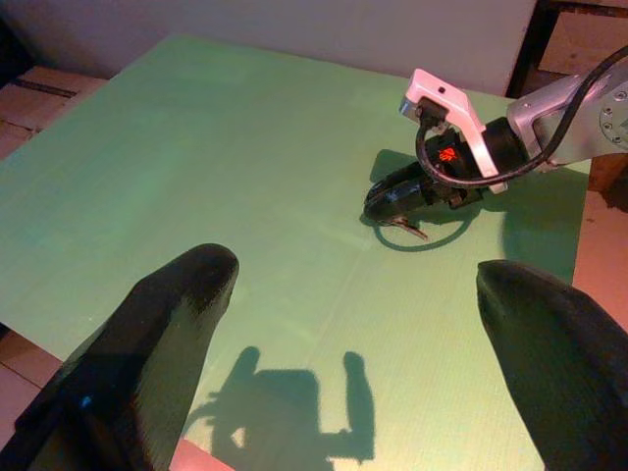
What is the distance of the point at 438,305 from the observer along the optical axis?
0.321 m

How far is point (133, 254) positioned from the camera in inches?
14.80

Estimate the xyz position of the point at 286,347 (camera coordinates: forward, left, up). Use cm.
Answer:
(31.1, 2.4, -8.8)

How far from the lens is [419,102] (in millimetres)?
281

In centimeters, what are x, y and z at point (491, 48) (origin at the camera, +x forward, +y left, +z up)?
(44.7, -19.9, 21.4)

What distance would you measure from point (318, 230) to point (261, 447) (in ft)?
0.614

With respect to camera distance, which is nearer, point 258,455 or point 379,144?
point 258,455

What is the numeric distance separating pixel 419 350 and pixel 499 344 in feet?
0.728

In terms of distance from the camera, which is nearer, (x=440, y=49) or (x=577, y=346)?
(x=577, y=346)

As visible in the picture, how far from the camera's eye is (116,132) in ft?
1.585

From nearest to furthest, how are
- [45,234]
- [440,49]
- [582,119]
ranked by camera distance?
1. [582,119]
2. [45,234]
3. [440,49]

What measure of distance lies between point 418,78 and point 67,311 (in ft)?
1.144

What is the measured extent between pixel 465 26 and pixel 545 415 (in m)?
0.470

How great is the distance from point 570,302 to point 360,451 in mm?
234

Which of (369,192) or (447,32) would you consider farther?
(447,32)

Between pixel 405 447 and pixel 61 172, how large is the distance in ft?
1.484

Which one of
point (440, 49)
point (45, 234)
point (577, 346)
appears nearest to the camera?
point (577, 346)

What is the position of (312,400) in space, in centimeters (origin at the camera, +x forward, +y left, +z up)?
(28.7, 0.3, -11.9)

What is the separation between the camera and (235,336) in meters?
0.320

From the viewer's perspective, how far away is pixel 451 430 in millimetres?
267

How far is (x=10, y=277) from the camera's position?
371 millimetres

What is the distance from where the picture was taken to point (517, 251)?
34.2cm

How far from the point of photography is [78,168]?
0.451 m
